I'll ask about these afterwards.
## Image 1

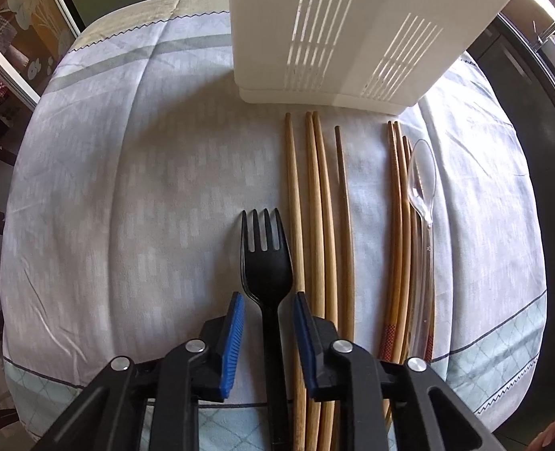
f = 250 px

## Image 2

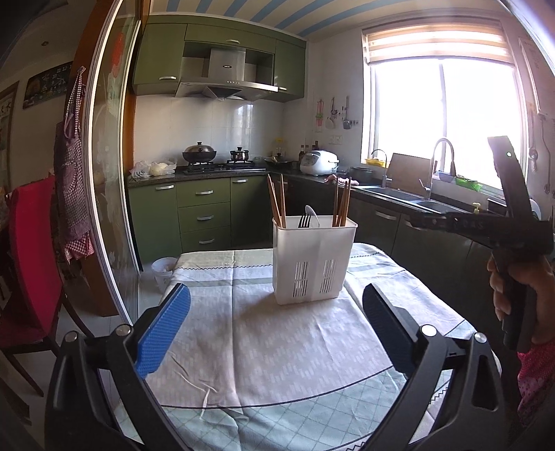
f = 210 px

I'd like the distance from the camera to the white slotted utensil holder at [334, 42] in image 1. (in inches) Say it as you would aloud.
Four inches.

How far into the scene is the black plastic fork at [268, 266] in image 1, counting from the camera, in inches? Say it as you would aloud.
Five inches.

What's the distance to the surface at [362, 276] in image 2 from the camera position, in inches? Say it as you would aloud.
Nineteen inches.

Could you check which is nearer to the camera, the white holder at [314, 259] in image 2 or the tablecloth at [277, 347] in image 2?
The tablecloth.

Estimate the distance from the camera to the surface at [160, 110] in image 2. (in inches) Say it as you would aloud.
Sixty-six inches.

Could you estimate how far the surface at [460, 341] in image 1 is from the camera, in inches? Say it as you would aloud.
Five inches.

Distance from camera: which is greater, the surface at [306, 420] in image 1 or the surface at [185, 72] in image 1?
The surface at [185, 72] in image 1.

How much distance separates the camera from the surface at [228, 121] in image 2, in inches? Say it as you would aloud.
Eighty-three inches.

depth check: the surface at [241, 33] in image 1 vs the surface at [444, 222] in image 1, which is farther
The surface at [444, 222] in image 1.

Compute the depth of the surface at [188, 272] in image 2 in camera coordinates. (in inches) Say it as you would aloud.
Nineteen inches.

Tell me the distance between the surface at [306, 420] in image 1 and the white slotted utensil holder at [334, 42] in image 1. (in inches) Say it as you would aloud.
Nine inches.

